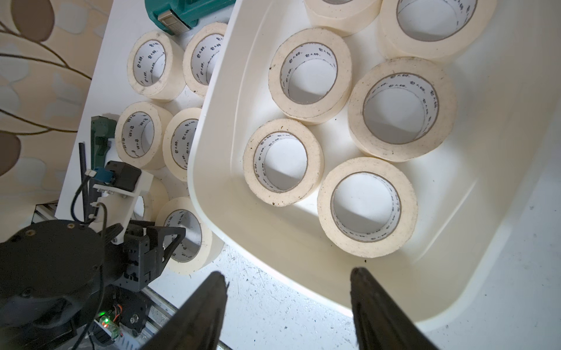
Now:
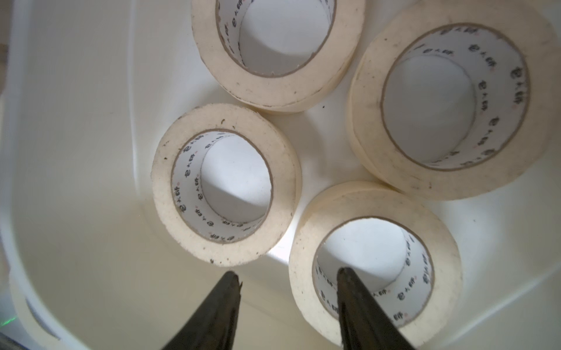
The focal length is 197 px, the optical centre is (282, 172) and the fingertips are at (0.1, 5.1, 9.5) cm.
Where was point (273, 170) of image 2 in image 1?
[308, 150]
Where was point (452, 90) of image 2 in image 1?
[411, 105]
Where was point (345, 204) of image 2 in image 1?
[347, 165]
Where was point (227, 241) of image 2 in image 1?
[282, 191]
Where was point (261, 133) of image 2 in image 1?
[301, 131]
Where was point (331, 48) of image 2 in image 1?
[336, 88]
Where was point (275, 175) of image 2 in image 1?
[309, 152]
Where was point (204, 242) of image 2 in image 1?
[269, 193]
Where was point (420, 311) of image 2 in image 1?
[395, 227]
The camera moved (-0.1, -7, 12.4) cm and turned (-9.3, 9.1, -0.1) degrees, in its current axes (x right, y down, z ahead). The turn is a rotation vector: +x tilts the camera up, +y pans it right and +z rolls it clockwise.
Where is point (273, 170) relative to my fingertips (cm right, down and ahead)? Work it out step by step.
Same point in image 1: (308, 150)
Lens distortion: small
Corrected for the turn = (308, 150) rotated by (9.3, -9.1, 0.1) degrees = (277, 117)
Parallax in y = 117 - 170 = -53 px
Pixels from centre = 117 - 172 = -55 px
Depth = (focal length × move down - pixels from centre × move ahead) / parallax = (197 × (-7) - (-55) × 12.4) / (-53) = (-1379 - (-682)) / (-53) = -697 / (-53) = 13.2 cm
Right of the camera = (x - centre x) × depth / focal length = (273 - 282) × 13.2 / 197 = -0.6 cm
Down from the camera = (y - centre y) × depth / focal length = (170 - 172) × 13.2 / 197 = -0.1 cm
From the fingertips = (right, down, depth) - fingertips = (-0.6, -0.1, 13.2) - (0.1, 5.1, 9.5) = (-0.7, -5.2, 3.7) cm
Between the fingers? no
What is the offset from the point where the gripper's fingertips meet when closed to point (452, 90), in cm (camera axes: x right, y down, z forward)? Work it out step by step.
Same point in image 1: (411, 105)
Lens distortion: small
Corrected for the turn = (411, 105) rotated by (9.3, -9.1, 0.1) degrees = (377, 75)
Parallax in x = 377 - 452 = -75 px
Pixels from centre = 377 - 282 = 95 px
Depth = (focal length × move right - pixels from centre × move ahead) / parallax = (197 × (-0.1) - 95 × 12.4) / (-75) = (-19.7 - 1178) / (-75) = -1197.7 / (-75) = 16.0 cm
Right of the camera ≈ 13.8 cm
Down from the camera ≈ -6.2 cm
From the fingertips = (right, down, depth) - fingertips = (13.8, -6.2, 16.0) - (0.1, 5.1, 9.5) = (13.7, -11.3, 6.5) cm
Between the fingers? no
